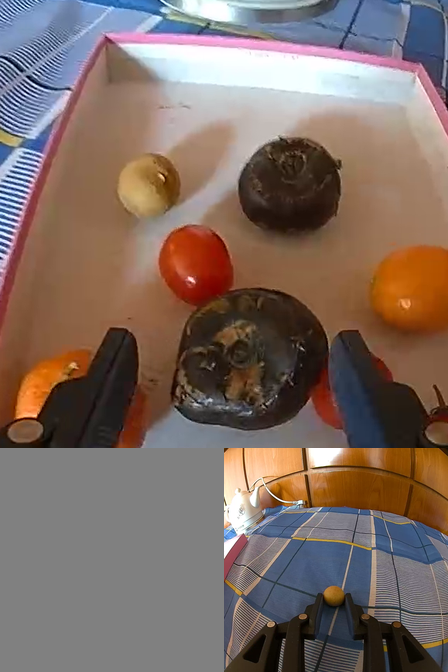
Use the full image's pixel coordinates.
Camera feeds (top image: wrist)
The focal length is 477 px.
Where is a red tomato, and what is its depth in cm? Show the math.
Pixel: (196, 264)
Edges: (163, 281), (226, 247)
Size in the image = √((226 − 163)² + (281 − 247)²) = 72 px
Real size ≈ 2.6 cm
Distance = focal length × real size ÷ size in the image = 477 × 2.6 ÷ 72 = 17.2 cm
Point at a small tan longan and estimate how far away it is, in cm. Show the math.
Pixel: (149, 183)
Edges: (148, 153), (148, 217)
Size in the image = 217 − 153 = 64 px
Real size ≈ 2.6 cm
Distance = focal length × real size ÷ size in the image = 477 × 2.6 ÷ 64 = 19.4 cm
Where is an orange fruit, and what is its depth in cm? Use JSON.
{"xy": [421, 299], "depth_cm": 15.9}
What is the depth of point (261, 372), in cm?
13.3
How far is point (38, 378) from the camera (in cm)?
12.1
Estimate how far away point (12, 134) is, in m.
0.235
